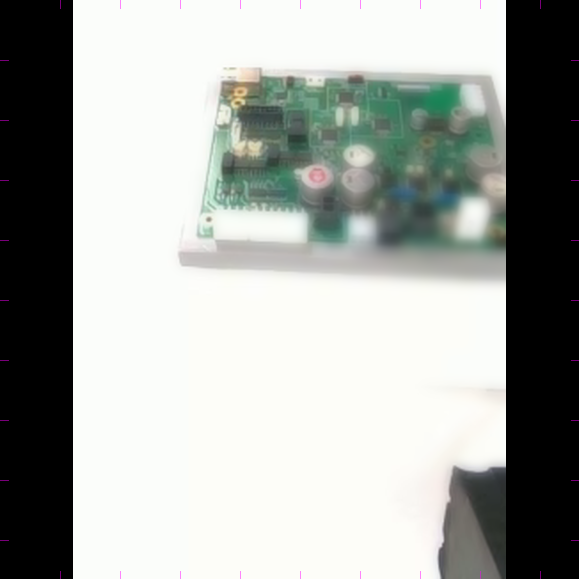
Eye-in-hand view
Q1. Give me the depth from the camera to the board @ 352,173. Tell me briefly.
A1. Around 395 mm.

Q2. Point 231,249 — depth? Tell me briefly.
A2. It's 381 mm away.

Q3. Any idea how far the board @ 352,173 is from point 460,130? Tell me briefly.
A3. Just about 87 mm.

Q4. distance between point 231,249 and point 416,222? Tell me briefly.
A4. Close to 102 mm.

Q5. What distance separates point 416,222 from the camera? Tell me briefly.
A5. Somewhere near 383 mm.

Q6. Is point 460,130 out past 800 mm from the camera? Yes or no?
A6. No.

